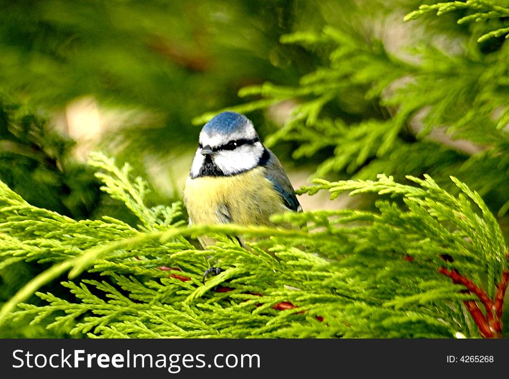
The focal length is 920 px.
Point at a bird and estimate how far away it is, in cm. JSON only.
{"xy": [235, 178], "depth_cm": 47.8}
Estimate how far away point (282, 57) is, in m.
0.522
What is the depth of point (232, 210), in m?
0.470
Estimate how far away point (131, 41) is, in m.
0.533
